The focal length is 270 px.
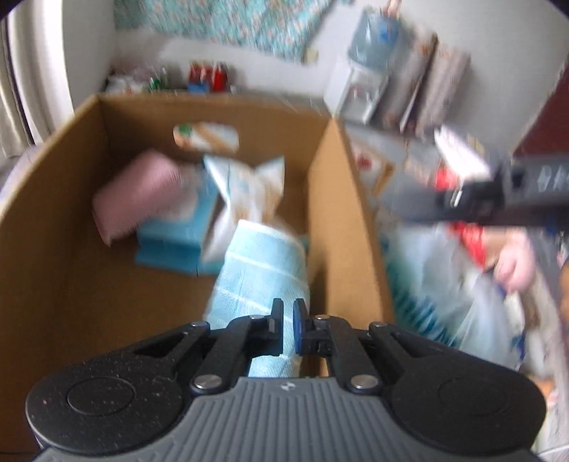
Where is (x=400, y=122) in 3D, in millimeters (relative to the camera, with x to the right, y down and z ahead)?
(806, -868, 1659)

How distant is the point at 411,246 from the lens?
193 mm

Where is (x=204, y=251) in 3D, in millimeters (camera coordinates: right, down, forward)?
(-76, 7, 236)

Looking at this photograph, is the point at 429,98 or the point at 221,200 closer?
the point at 221,200

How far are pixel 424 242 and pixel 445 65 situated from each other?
181.5 cm

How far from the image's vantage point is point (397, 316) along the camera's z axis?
17.0 cm

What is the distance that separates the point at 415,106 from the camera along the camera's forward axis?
160.7 cm

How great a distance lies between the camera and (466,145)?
471 millimetres

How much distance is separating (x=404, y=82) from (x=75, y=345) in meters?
1.937

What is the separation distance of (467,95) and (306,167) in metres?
2.208

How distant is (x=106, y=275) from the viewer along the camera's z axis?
0.220 meters

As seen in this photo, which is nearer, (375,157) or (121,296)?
(121,296)

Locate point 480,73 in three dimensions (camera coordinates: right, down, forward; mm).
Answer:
(1537, -1353, 1373)

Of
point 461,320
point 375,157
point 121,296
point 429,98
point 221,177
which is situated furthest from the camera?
point 429,98

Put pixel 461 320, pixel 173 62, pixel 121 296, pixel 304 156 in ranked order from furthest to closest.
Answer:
1. pixel 173 62
2. pixel 304 156
3. pixel 121 296
4. pixel 461 320

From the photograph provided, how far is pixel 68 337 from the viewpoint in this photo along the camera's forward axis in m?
0.175

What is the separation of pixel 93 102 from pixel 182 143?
133 millimetres

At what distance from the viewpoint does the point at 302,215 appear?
29.6 cm

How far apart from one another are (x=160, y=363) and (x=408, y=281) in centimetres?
16.7

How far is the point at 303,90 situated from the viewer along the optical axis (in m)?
1.602

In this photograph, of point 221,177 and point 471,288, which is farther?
point 221,177

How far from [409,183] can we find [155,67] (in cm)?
167.1

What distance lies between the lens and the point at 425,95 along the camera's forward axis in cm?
148.4
